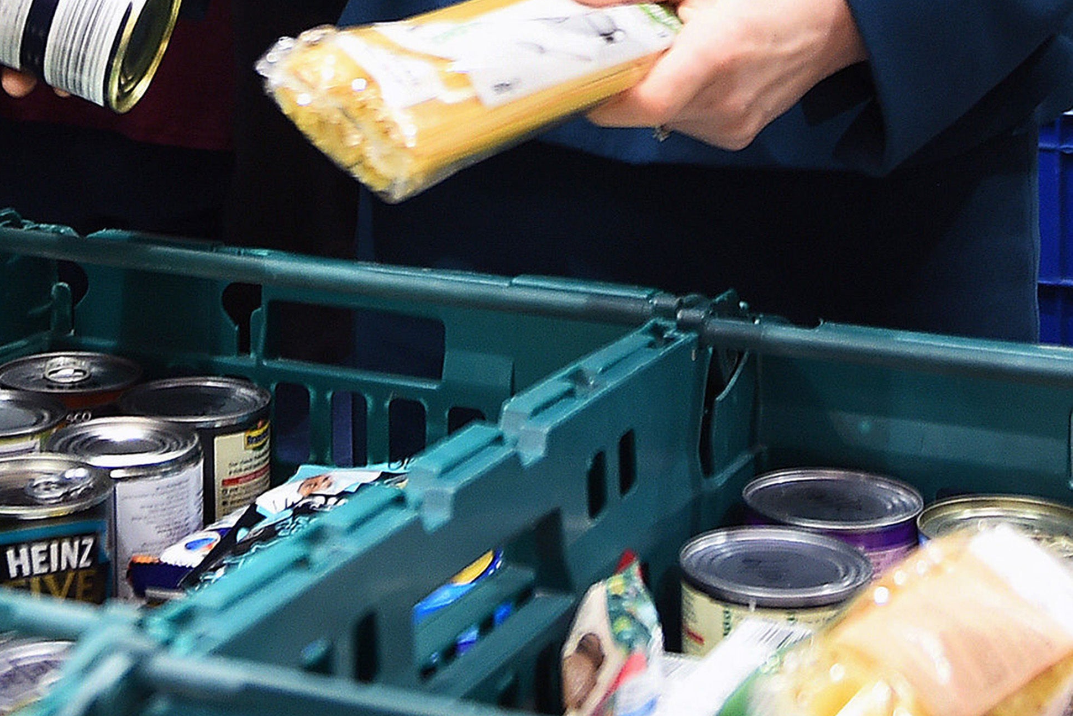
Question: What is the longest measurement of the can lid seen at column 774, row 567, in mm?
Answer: 74

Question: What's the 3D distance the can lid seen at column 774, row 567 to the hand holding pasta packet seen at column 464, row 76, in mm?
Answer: 226

